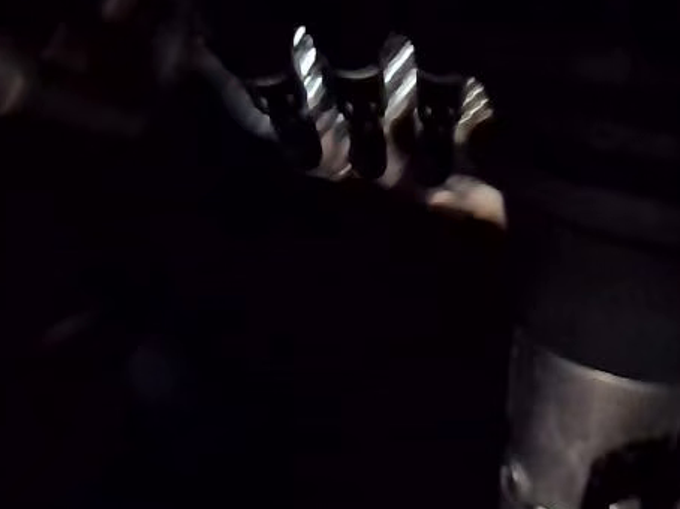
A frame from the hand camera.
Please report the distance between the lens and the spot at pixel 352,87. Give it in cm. The depth is 12.3 cm.
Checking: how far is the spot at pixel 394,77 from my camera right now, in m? It's 0.129 m away.
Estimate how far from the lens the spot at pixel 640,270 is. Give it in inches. Its depth is about 3.3 in.
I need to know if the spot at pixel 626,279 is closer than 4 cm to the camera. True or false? False.
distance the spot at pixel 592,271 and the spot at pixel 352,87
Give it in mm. Somewhere around 77 mm.
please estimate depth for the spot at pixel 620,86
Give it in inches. Estimated at 2.5 in.
